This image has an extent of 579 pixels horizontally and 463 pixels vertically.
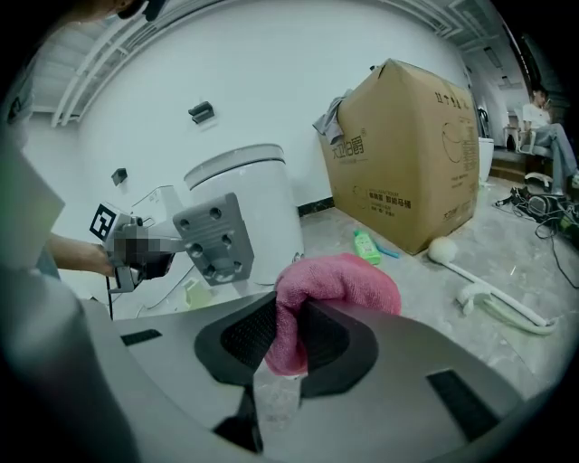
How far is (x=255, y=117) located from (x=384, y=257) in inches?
46.86

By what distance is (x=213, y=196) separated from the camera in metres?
0.317

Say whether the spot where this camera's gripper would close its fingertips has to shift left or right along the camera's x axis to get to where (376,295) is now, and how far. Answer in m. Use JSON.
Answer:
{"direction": "right", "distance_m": 0.071}

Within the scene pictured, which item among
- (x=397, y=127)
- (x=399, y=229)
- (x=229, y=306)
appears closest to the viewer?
(x=229, y=306)

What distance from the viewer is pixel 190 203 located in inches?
40.25

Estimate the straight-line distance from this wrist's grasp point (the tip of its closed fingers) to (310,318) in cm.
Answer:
3.1

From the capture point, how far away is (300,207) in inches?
44.70

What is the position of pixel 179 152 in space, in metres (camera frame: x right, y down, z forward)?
(-0.918, -0.627, 0.853)

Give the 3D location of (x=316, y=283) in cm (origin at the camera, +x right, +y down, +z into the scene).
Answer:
(1.8, 4.0, 9.6)

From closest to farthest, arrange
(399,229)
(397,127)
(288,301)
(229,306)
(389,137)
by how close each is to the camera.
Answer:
1. (229,306)
2. (288,301)
3. (397,127)
4. (389,137)
5. (399,229)

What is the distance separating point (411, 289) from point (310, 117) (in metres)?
1.197

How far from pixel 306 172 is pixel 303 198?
0.695 ft

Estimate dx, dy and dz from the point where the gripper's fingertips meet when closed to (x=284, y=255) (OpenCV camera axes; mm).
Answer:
(-17, 43, 374)

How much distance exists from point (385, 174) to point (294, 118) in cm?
82.6

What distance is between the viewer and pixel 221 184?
30.9 cm

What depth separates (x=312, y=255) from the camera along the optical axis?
62.8 cm

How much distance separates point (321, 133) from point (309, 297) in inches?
36.10

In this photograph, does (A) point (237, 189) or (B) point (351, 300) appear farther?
(A) point (237, 189)

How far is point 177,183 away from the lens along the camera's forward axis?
94.2 cm

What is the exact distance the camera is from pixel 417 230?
1.234ft

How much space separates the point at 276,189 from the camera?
39.3cm

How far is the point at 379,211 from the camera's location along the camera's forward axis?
1.815ft

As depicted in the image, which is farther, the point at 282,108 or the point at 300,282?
the point at 282,108

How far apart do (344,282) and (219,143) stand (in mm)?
1202

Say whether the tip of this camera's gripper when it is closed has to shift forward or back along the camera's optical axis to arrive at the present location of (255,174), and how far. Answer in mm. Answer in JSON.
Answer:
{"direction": "forward", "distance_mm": 230}

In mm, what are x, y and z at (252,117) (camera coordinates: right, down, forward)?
(-286, -832, 835)

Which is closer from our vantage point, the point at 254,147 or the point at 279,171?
the point at 254,147
